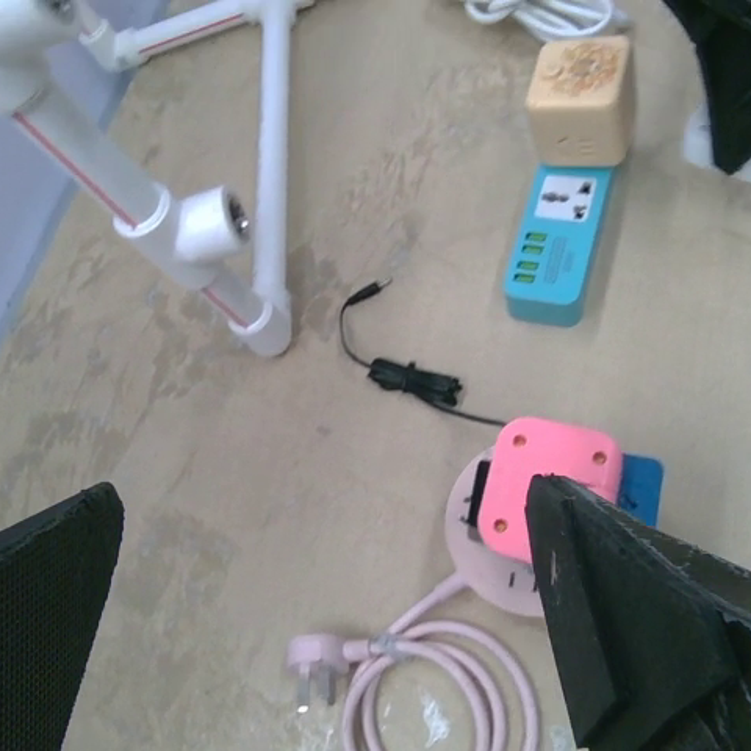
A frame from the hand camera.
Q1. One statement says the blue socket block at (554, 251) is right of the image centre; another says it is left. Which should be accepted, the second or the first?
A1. the first

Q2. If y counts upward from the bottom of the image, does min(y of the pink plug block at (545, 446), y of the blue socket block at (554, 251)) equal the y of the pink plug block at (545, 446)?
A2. yes

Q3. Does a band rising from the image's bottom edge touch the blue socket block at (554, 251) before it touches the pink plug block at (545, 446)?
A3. no

